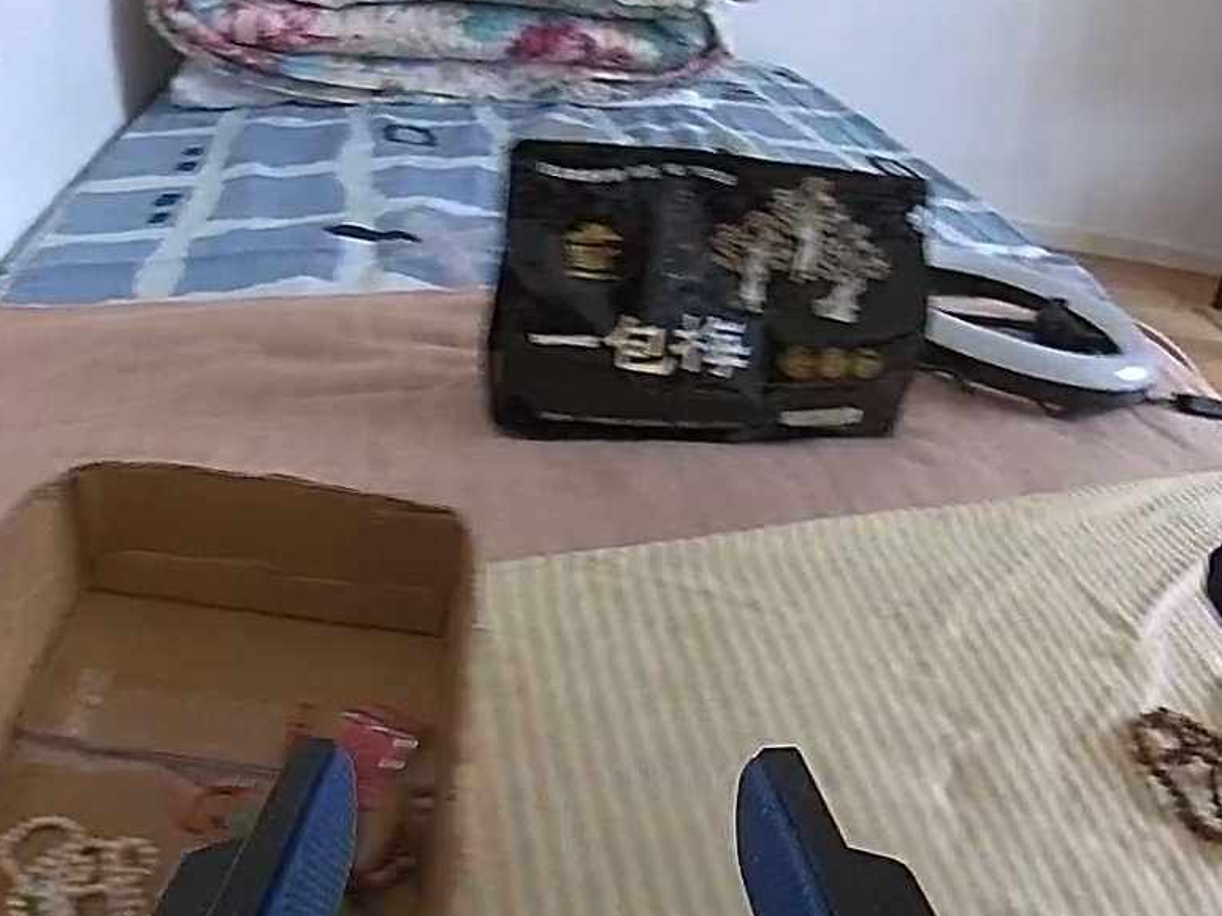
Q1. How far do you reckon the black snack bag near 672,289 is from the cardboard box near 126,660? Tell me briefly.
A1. Roughly 12.4 in.

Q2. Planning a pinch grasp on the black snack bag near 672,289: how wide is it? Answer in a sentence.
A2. I'd put it at 5.9 in.

